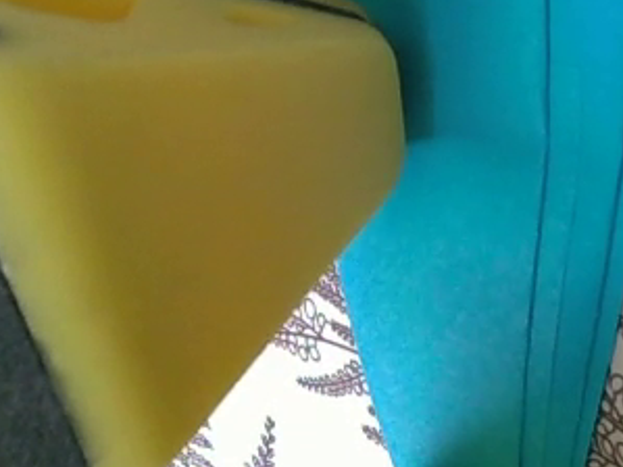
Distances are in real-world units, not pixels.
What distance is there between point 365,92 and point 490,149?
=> 13 millimeters.
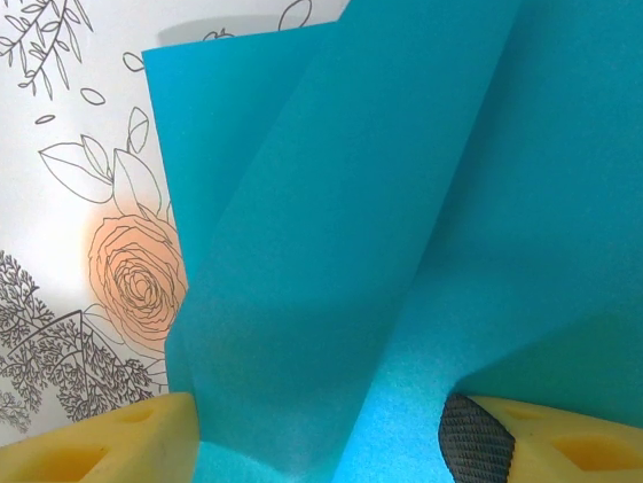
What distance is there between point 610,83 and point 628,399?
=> 53 millimeters.
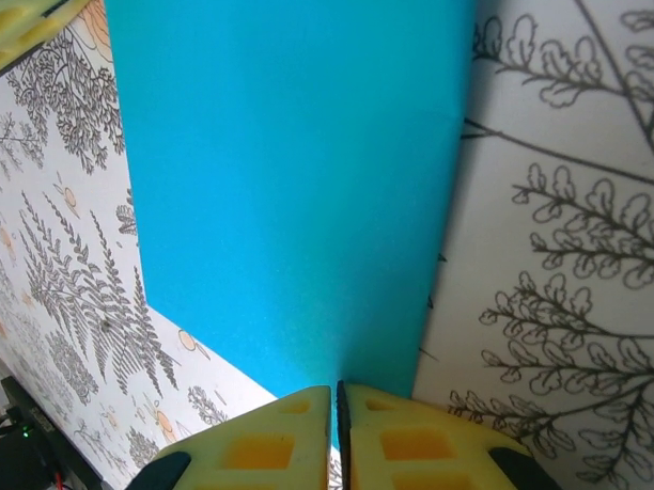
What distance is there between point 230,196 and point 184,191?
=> 17 millimeters.
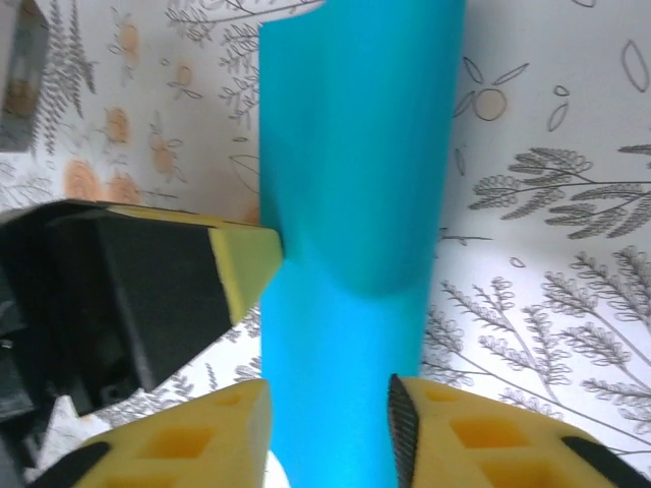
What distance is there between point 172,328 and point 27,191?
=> 226 millimeters.
